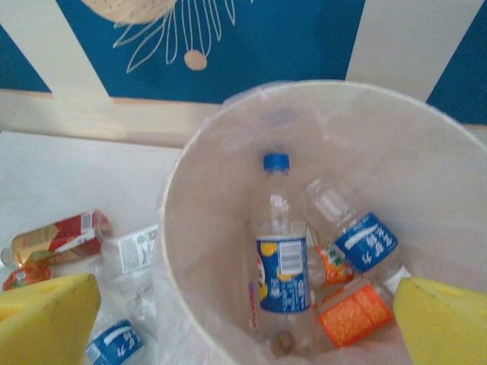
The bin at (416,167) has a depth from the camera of 11.5in.
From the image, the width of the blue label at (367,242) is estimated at 2.2in.
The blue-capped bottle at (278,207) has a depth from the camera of 13.3in.
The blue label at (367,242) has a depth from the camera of 12.8in.
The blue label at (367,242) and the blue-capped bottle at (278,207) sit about 4.1in from each other.
